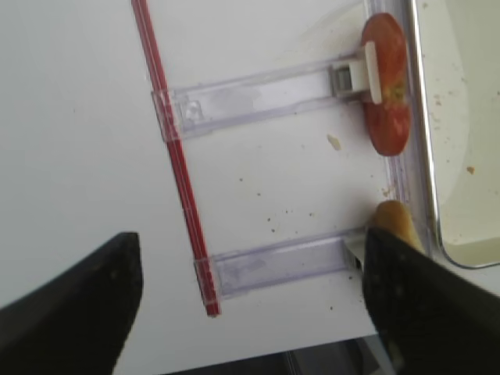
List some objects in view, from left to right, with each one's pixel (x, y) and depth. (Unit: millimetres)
- red plastic strip: [204, 274], 318 mm
- brown bread roll: [393, 216], 254 mm
- white tray: [461, 51], 287 mm

